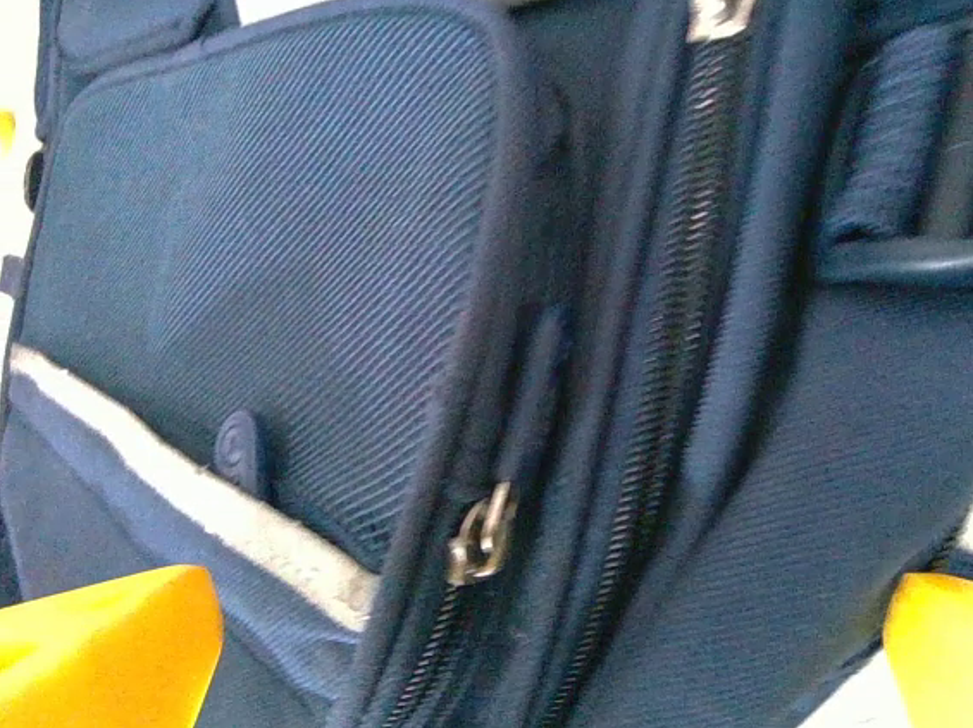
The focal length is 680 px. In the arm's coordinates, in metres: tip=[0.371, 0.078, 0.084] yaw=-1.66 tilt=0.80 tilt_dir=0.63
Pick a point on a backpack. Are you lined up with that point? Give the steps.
Backpack: pixel (555, 331)
Going straight down, the gripper lands at: (610, 586)
Error right in the picture ≈ -0.007 m
Error up in the picture ≈ 0.041 m
Picture right, in the arm's axes = (cos(yaw), sin(yaw)) = (cos(-1.66), sin(-1.66)) = (-0.089, -0.996)
Picture up, in the arm's axes = (-sin(yaw), cos(yaw)) = (0.996, -0.089)
Move = error right × picture right + error up × picture up = -0.007 × (-0.089, -0.996) + 0.041 × (0.996, -0.089) = (0.041, 0.003) m
Target = tip + move = (0.371, 0.078) + (0.041, 0.003) = (0.412, 0.081) m
Length of the move = √(0.041² + 0.003²) = 0.041 m
Lined up (within 0.02 m)? 0.041 ≥ 0.02, so no
